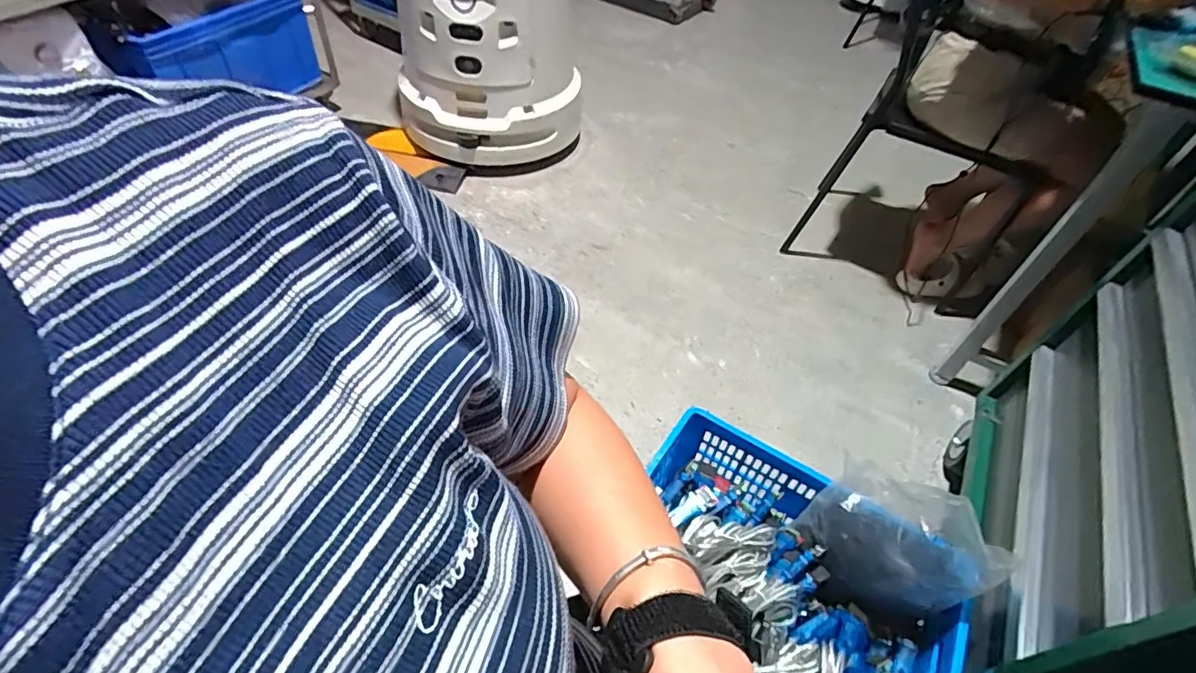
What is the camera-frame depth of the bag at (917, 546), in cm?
78.5
